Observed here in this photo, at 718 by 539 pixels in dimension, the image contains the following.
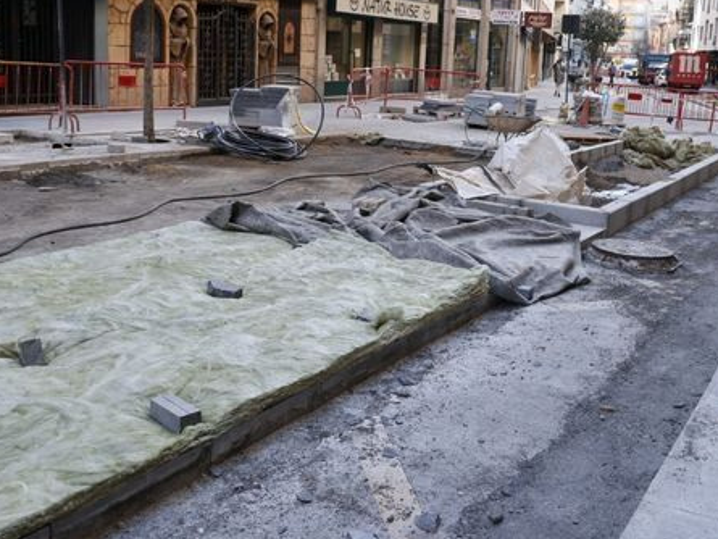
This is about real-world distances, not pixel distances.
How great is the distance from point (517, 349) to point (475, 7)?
31630mm

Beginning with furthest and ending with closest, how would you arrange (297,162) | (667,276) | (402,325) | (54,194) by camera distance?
(297,162)
(54,194)
(667,276)
(402,325)

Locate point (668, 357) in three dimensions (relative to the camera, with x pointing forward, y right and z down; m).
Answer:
(5.52, 1.95, 0.55)

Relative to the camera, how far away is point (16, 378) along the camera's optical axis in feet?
13.0

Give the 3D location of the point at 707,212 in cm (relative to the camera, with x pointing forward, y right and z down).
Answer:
(1103, 441, -73)

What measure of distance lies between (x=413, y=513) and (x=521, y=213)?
5427 mm

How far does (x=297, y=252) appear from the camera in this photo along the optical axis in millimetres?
6544

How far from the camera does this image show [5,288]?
5.43 meters

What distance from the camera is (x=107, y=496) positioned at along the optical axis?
318 centimetres

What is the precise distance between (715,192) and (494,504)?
34.4ft

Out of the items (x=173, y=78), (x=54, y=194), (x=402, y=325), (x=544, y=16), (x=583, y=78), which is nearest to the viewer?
(x=402, y=325)

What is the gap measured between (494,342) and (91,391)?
267cm

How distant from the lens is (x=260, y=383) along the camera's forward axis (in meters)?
4.11

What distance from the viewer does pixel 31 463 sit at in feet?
10.4

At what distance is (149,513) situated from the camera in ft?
11.0

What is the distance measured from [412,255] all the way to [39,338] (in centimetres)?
315

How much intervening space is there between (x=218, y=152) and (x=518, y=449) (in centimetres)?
1023

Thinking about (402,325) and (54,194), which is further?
(54,194)

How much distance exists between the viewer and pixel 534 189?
31.0 feet

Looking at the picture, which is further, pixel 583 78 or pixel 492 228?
pixel 583 78

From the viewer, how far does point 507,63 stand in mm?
39652

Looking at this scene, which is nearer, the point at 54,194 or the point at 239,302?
the point at 239,302

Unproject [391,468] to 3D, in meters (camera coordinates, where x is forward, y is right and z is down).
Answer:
(3.85, 0.14, 0.87)
